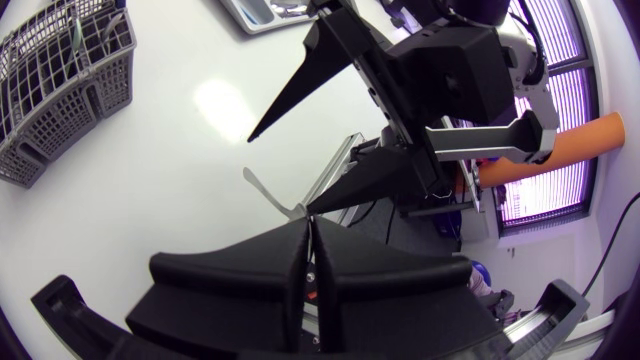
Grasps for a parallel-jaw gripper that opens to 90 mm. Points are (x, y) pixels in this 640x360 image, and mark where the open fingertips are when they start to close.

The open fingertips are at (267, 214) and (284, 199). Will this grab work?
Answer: Yes

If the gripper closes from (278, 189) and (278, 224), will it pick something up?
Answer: Yes

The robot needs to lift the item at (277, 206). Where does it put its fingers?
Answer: [[265, 209], [280, 195]]

